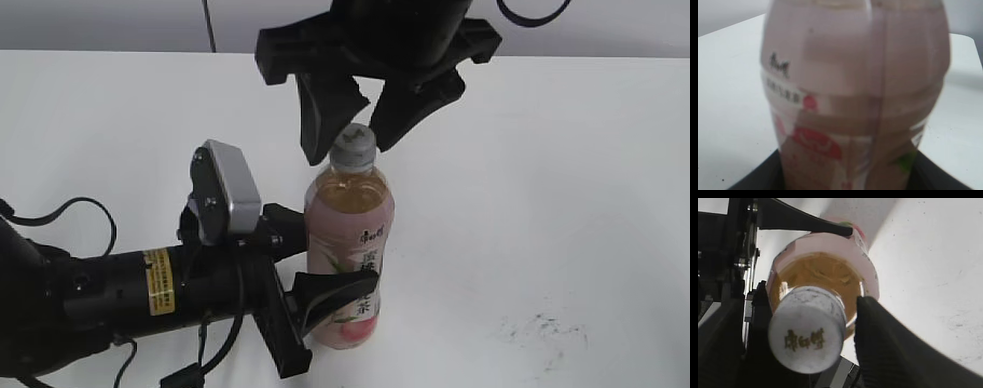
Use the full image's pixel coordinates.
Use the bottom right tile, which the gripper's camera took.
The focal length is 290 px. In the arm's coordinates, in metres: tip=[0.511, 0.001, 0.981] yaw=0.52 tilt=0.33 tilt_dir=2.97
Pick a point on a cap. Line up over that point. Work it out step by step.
Cap: pixel (806, 332)
Going straight down, the gripper lands at: (799, 319)
Error right in the picture ≈ 0.005 m
Error up in the picture ≈ 0.001 m
Picture right, in the arm's axes = (cos(yaw), sin(yaw)) = (cos(0.52), sin(0.52)) = (0.868, 0.497)
Picture up, in the arm's axes = (-sin(yaw), cos(yaw)) = (-0.497, 0.868)
Move = error right × picture right + error up × picture up = 0.005 × (0.868, 0.497) + 0.001 × (-0.497, 0.868) = (0.004, 0.003) m
New position = tip + move = (0.511, 0.001) + (0.004, 0.003) = (0.515, 0.004) m
Length of the move = √(0.004² + 0.003²) = 0.005 m
Already lined up (within 0.02 m)? 0.005 < 0.02, so yes
